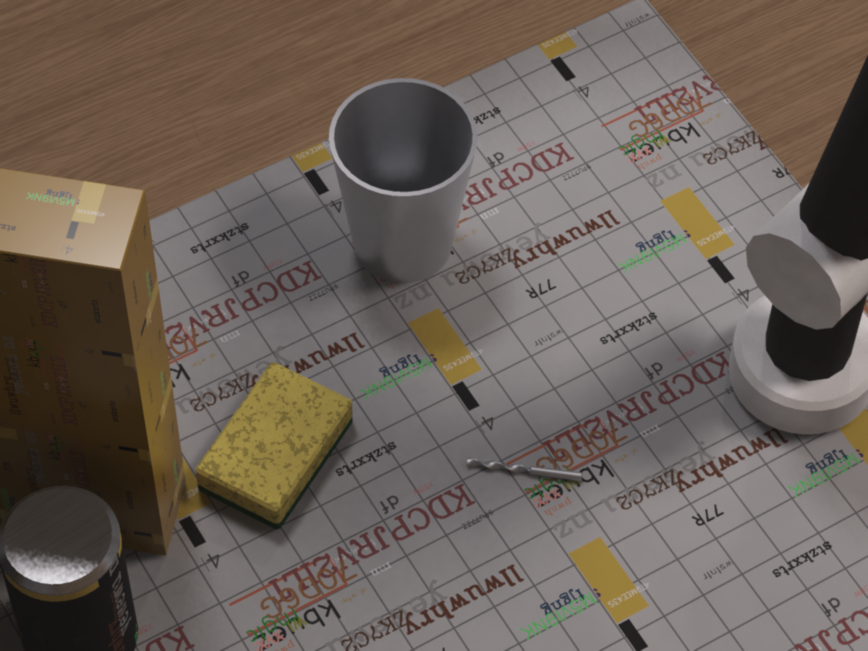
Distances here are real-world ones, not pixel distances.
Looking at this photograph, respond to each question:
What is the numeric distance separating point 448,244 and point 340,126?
10.8 cm

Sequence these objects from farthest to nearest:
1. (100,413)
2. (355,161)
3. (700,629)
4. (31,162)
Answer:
(31,162) → (355,161) → (700,629) → (100,413)

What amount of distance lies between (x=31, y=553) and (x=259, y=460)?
188 millimetres

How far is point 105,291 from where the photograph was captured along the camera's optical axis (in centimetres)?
126.9

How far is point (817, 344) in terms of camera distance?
1.493 meters

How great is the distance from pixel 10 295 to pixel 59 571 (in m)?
0.159

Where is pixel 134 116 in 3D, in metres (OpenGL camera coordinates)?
(-0.294, 0.205, -2.510)

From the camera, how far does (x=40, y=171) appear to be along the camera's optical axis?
2472mm

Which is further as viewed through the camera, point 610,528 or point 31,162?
point 31,162

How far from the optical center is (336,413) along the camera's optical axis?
59.93 inches

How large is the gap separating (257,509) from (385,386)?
0.121 meters

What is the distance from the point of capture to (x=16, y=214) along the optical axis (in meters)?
1.268

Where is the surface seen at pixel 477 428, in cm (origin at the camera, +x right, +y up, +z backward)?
(2.6, -6.2, -154.6)

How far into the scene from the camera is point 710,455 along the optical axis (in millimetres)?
1538

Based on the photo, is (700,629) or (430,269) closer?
(700,629)

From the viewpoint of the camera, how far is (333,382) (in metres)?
1.563

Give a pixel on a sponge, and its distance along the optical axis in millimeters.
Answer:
[274, 445], 1509 millimeters

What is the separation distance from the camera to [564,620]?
1.476 m
